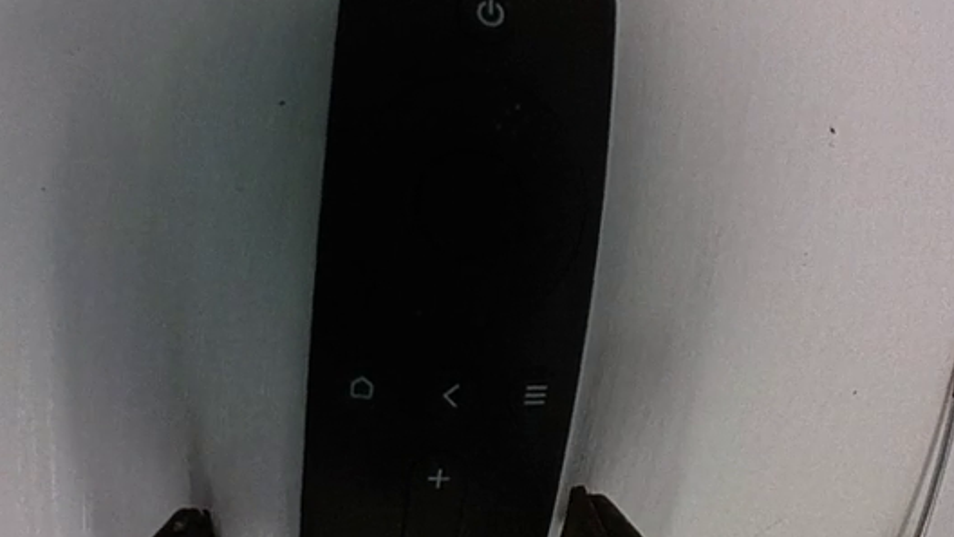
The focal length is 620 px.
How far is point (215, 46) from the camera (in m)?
0.087
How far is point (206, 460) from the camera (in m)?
0.093
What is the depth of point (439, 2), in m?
0.080
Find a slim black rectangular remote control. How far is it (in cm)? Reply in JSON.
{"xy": [476, 60], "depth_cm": 8.1}
